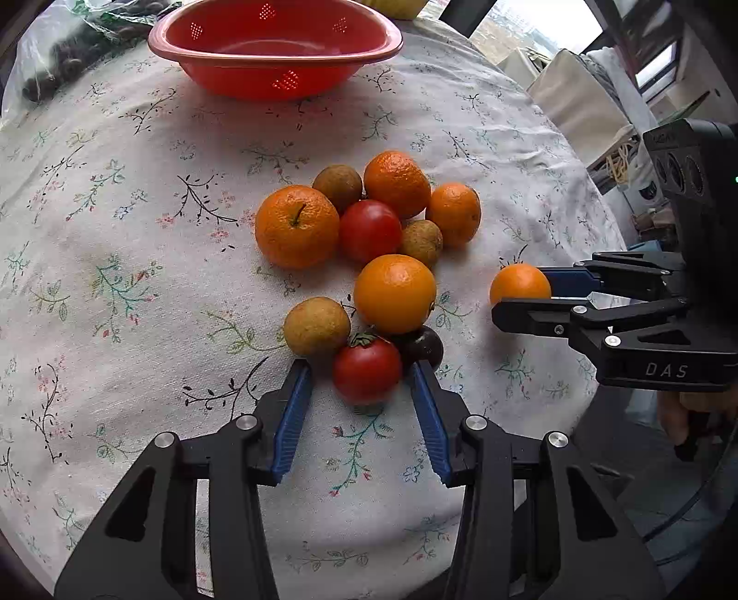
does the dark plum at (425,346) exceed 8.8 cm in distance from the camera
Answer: yep
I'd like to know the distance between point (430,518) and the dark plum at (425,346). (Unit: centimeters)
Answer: Approximately 10.2 cm.
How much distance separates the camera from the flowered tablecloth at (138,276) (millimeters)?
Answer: I'd estimate 107 mm.
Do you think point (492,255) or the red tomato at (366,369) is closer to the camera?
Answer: The red tomato at (366,369) is closer.
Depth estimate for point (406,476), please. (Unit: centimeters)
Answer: Somewhere near 12.6 cm.
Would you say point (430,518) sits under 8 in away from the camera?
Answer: yep
